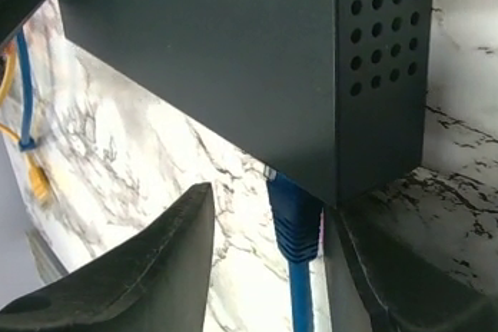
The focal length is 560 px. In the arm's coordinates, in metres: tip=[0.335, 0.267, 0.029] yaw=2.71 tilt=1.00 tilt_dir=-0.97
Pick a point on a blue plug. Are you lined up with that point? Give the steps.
Blue plug: pixel (289, 226)
Going straight down, the gripper lands at: (269, 198)
Offset right in the image ≈ 0.007 m
Offset up in the image ≈ -0.006 m
Image right, in the arm's axes = (cos(yaw), sin(yaw)) = (cos(2.71), sin(2.71)) = (-0.908, 0.418)
Image up, in the arm's axes = (-sin(yaw), cos(yaw)) = (-0.418, -0.908)
Move = offset right × image right + offset up × image up = 0.007 × (-0.908, 0.418) + (-0.006) × (-0.418, -0.908) = (-0.004, 0.008) m
Target = tip + move = (0.335, 0.267) + (-0.004, 0.008) = (0.331, 0.275) m
Distance to move = √((-0.004)² + 0.008²) = 0.009 m
Lined up (within 0.02 m)? 0.009 < 0.02, so yes
